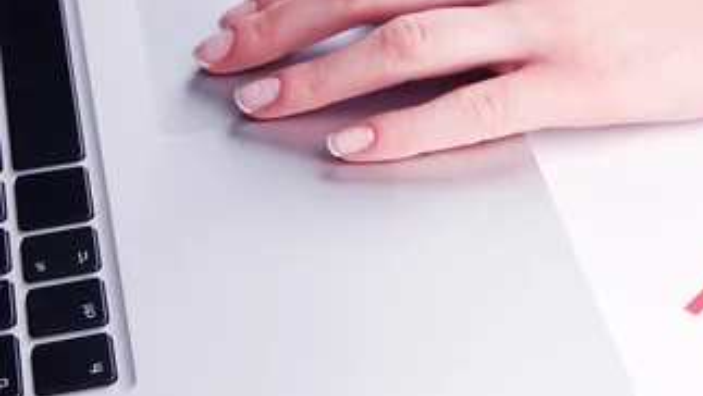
The direct distance between the black keyboard key @ (x=75, y=366) and the spot at (x=466, y=146) works out to 4 inches.
The picture puts the black keyboard key @ (x=75, y=366) at a depth of 16 inches.
The spot at (x=88, y=384) has a depth from the camera of 16 inches.
The spot at (x=403, y=377) sits 16 inches from the camera.
The Euclidean distance from the spot at (x=403, y=377) to the spot at (x=421, y=286) measures 1 inch.
The distance between the lens and the spot at (x=421, y=286) is 17 inches.
